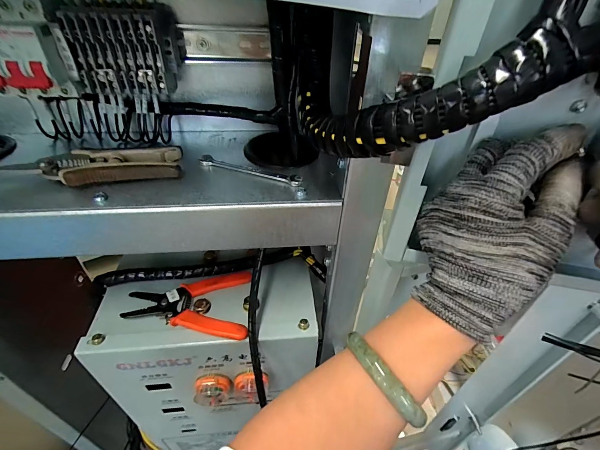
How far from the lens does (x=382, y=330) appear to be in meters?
0.222

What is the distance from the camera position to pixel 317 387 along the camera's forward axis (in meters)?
0.215

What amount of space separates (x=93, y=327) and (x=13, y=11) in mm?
309

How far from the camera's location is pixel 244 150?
1.125ft

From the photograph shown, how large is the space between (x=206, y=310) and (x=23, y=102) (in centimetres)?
29.0

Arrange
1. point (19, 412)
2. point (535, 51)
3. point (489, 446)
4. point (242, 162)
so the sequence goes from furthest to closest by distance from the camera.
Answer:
point (489, 446) → point (19, 412) → point (242, 162) → point (535, 51)

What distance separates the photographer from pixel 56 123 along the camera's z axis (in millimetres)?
343

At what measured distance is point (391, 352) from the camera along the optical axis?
0.208 m

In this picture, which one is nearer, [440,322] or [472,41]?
[472,41]

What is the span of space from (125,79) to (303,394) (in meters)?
0.312

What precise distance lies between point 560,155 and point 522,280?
0.074 metres

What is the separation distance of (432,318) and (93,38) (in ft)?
1.152

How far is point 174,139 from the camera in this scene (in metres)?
0.371

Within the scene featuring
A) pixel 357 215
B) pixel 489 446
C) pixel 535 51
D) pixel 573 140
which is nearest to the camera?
pixel 535 51

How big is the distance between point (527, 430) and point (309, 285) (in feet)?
3.842

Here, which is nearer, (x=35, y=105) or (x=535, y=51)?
(x=535, y=51)

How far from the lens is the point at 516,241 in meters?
0.176

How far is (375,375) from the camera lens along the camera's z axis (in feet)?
0.653

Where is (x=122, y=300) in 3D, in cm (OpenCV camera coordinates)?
(-21.5, 9.1, 37.6)

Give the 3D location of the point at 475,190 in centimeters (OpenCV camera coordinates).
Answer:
(10.2, -2.0, 18.0)

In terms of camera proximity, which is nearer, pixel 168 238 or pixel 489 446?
pixel 168 238

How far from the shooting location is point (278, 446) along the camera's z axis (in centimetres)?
19.8

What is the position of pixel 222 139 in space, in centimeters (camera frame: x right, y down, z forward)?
(-9.0, -10.0, 36.3)
